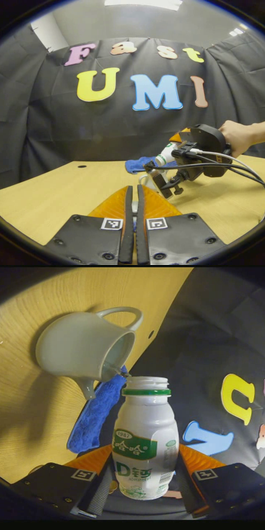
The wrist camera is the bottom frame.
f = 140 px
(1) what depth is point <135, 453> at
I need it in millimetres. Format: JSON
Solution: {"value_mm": 93}
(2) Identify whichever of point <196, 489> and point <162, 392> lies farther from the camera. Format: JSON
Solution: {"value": "point <162, 392>"}
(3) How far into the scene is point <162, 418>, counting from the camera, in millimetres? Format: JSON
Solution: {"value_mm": 95}
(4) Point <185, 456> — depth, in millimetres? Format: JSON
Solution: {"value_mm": 102}
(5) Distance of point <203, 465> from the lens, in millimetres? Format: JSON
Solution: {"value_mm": 84}
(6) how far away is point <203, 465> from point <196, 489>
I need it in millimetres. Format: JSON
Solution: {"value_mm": 33}
